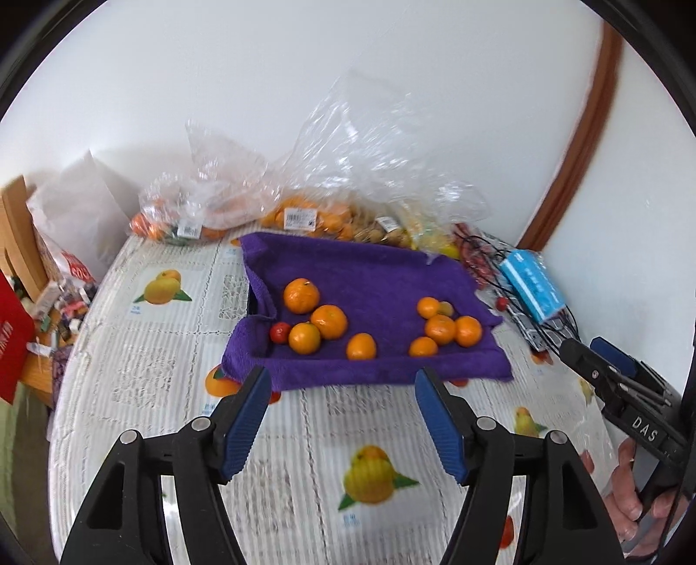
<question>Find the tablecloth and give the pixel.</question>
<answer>(144, 347)</answer>
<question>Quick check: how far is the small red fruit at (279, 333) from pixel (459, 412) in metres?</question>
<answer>about 0.230 meters</answer>
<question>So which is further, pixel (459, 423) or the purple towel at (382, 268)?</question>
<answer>the purple towel at (382, 268)</answer>
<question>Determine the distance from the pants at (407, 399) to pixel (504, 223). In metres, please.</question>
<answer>The camera can't see the pants from here.</answer>
